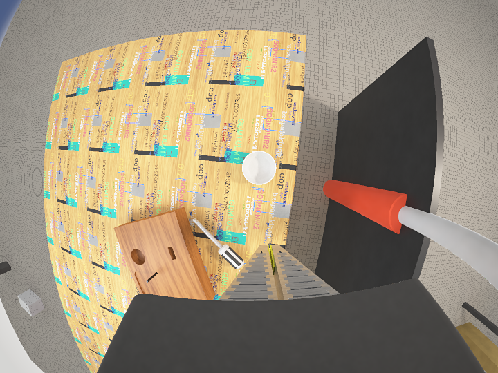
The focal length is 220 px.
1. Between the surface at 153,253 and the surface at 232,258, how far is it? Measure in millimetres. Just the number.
170
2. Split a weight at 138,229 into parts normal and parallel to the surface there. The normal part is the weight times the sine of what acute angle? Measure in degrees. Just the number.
90
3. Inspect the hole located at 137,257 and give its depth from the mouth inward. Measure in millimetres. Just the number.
20
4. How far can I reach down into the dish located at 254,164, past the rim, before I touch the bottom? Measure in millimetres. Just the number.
24
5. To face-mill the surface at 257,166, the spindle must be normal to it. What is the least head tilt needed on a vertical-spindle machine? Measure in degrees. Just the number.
0
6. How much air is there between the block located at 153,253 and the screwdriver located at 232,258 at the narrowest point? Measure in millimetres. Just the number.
15
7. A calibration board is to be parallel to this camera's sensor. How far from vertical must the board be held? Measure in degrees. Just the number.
83
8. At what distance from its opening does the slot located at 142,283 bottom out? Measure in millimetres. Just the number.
5
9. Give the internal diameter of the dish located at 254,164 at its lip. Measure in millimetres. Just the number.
60
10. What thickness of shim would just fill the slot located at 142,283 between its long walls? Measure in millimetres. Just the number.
26
